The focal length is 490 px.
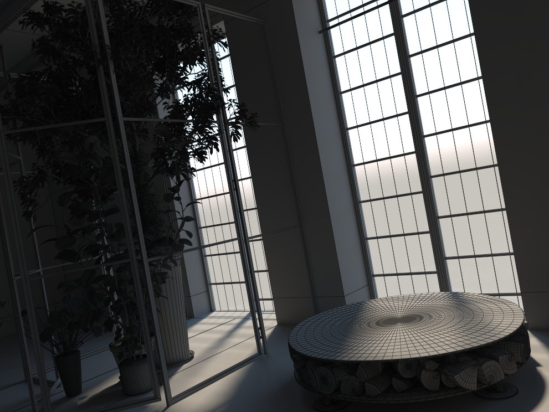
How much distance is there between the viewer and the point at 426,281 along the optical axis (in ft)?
17.0

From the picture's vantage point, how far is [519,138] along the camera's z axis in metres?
3.96

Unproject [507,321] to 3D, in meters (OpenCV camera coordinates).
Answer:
(1.54, 0.76, 3.24)

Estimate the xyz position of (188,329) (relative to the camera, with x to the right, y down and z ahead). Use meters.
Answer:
(-1.12, 1.60, 6.36)

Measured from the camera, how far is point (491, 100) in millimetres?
4063

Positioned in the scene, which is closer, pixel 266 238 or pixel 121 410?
pixel 121 410

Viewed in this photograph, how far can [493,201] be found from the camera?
4.68m

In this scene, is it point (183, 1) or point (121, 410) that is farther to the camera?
point (183, 1)

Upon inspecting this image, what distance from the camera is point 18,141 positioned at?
4.42 meters

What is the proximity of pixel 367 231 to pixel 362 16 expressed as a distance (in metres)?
2.36

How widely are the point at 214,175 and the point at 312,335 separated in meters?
3.76

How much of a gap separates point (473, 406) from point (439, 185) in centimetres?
255

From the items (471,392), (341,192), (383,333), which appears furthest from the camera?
(341,192)

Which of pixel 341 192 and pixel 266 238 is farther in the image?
pixel 266 238

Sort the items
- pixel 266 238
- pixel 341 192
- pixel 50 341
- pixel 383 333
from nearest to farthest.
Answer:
pixel 383 333
pixel 50 341
pixel 341 192
pixel 266 238

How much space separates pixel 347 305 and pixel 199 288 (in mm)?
3305

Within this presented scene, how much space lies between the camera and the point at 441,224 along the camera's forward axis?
502 cm

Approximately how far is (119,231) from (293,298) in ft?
6.96

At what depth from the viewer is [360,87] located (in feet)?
17.8

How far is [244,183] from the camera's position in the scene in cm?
666

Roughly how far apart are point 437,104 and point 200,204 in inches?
146

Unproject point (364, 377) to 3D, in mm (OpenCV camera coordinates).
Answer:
(544, 1039, 2981)

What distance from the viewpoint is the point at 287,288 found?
18.5 ft
